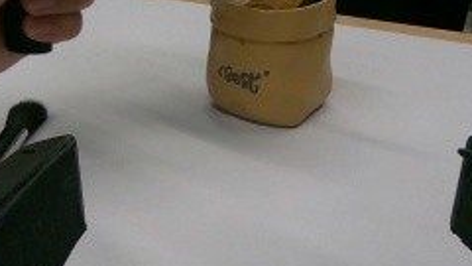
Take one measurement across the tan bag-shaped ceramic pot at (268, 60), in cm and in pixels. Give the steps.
Real span ≈ 7.8 cm
Edges: (208, 48), (330, 55)
Apparent span = √((330 - 208)² + (55 - 48)²) = 122 px
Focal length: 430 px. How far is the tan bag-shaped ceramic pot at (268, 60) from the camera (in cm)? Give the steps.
Distance from the camera = focal length · real span / apparent span = 430 · 7.8 / 122 = 27.5 cm
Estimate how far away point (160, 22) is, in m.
0.488
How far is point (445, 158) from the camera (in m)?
0.243
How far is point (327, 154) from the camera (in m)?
0.251
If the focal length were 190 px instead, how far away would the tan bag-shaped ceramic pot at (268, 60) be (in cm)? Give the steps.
Distance from the camera = focal length · real span / apparent span = 190 · 7.8 / 122 = 12.1 cm
